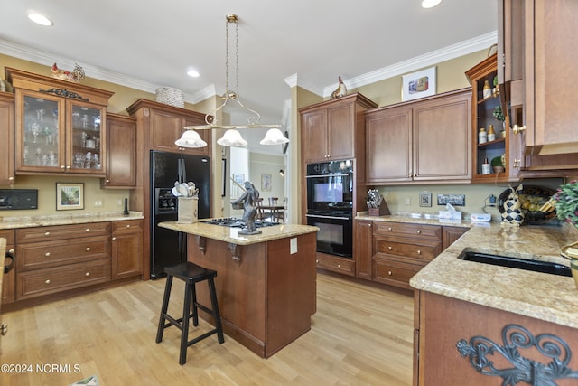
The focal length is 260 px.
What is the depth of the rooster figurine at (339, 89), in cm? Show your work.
Opposite edges: (340, 76), (331, 99)
Real size ≈ 35.2 cm
Apparent size = √((340 − 331)² + (99 − 76)²) = 25 px
Distance = focal length × real size / apparent size = 260 × 35.2 / 25 = 366.1 cm
